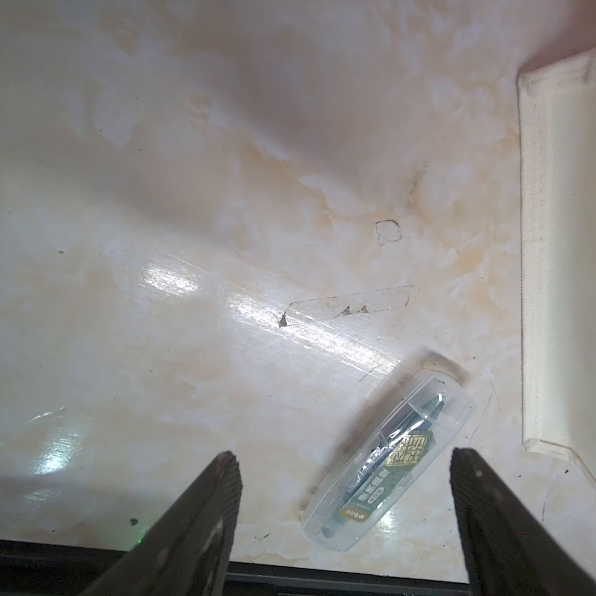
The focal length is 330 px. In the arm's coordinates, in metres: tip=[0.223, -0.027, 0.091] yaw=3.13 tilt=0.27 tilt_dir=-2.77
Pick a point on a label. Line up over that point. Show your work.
Label: pixel (415, 443)
Spot straight below the gripper: (301, 332)
Error right in the image: about 0.061 m
Error up in the image: about -0.068 m
Image right, in the arm's axes = (cos(yaw), sin(yaw)) = (cos(3.13), sin(3.13)) = (-1.000, 0.012)
Image up, in the arm's axes = (-sin(yaw), cos(yaw)) = (-0.012, -1.000)
Move = error right * image right + error up * image up = 0.061 * (-1.000, 0.012) + (-0.068) * (-0.012, -1.000) = (-0.060, 0.069) m
Target = tip + move = (0.223, -0.027) + (-0.060, 0.069) = (0.163, 0.042) m
Distance to move = sqrt((-0.060)^2 + 0.069^2) = 0.091 m
Lined up to begin with (within 0.02 m)? 0.091 >= 0.02, so no
